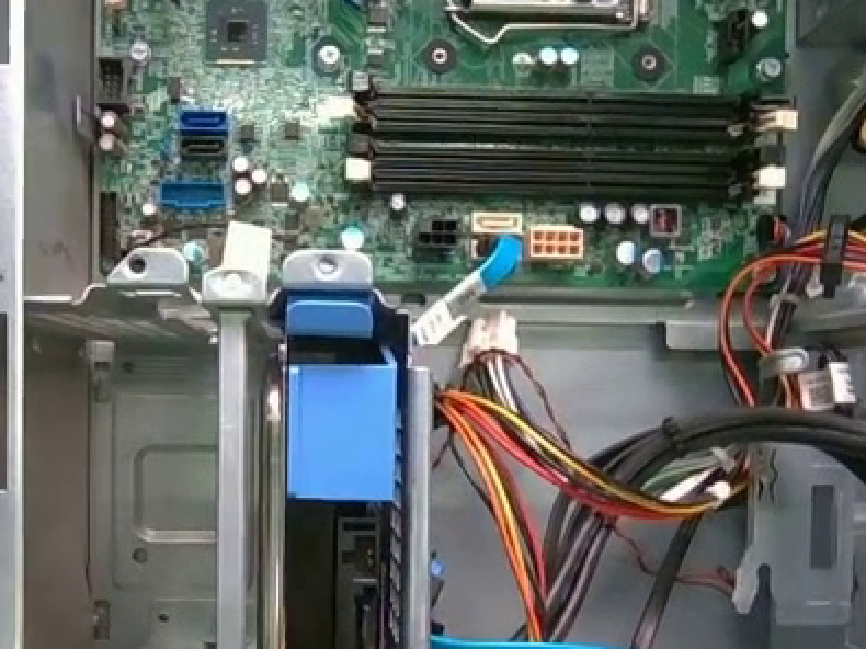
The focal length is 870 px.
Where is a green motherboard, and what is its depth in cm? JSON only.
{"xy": [402, 66], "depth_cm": 30.9}
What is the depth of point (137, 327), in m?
0.256
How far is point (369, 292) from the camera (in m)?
0.169
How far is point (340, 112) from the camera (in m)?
0.294
